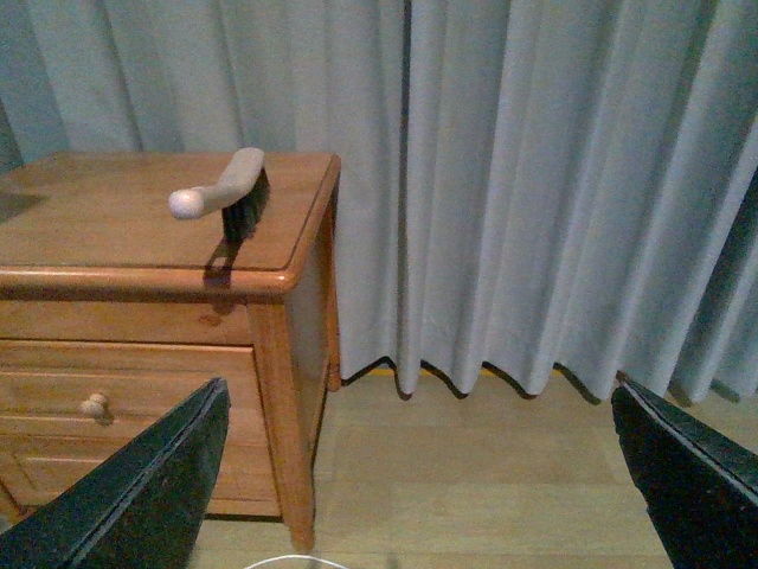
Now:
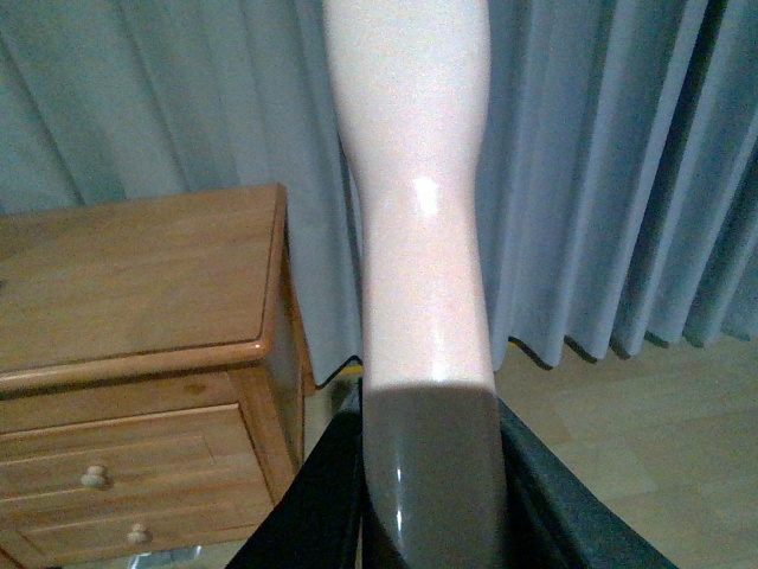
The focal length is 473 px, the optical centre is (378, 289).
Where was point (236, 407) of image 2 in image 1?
[250, 351]
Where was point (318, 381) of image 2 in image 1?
[344, 374]
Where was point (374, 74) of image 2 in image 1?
out of view
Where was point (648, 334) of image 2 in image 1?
[715, 382]
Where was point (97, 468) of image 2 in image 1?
[99, 397]
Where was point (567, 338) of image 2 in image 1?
[621, 374]
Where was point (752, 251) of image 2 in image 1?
out of view
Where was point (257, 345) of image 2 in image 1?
[282, 277]
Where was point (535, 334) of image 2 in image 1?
[585, 361]
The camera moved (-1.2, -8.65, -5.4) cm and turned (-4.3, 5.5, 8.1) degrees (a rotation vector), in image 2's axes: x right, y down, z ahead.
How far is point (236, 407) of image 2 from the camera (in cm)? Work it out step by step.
In image 1: (250, 351)
Lens distortion: small
Without the rotation = (250, 351) rotated by (4.3, -5.5, -8.1) degrees = (209, 338)
Shift in y = 338 - 407 = -69 px
Pixels from centre = 338 - 289 = 49 px
Depth = (focal length * move down - pixels from centre * move ahead) / shift = (473 * (-8.65) - 49 * (-5.4)) / (-69) = (-4091.45 - (-264.6)) / (-69) = -3826.85 / (-69) = 55.5 cm
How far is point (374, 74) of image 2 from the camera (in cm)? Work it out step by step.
In image 1: out of view, so can't triangulate
Depth ~ 9.5 cm
